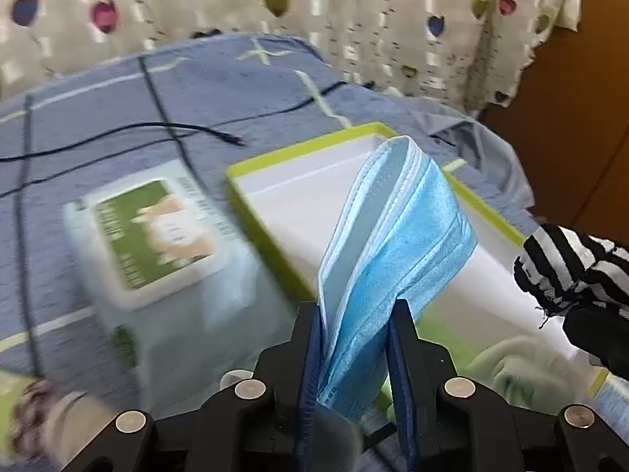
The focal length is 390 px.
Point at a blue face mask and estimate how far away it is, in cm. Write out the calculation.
Pixel: (402, 240)
Edges: (328, 245), (422, 308)
Apparent size = sqrt((422 - 328)**2 + (308 - 245)**2) = 113 px
Physical size ~ 3.6 cm
Distance = focal length * physical size / apparent size = 390 * 3.6 / 113 = 12.4 cm
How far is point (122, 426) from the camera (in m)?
0.060
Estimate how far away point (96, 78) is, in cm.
39.9
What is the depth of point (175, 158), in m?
0.325
